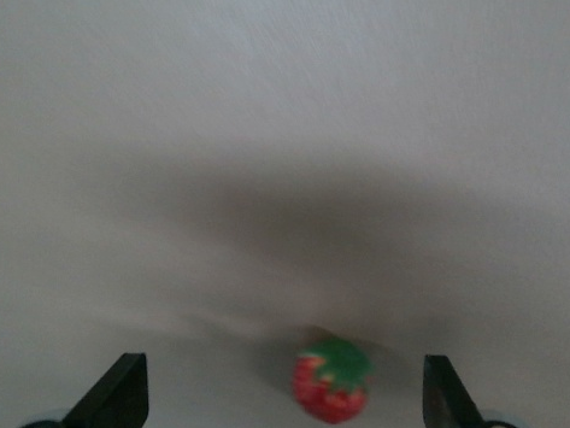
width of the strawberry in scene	1.2 inches.
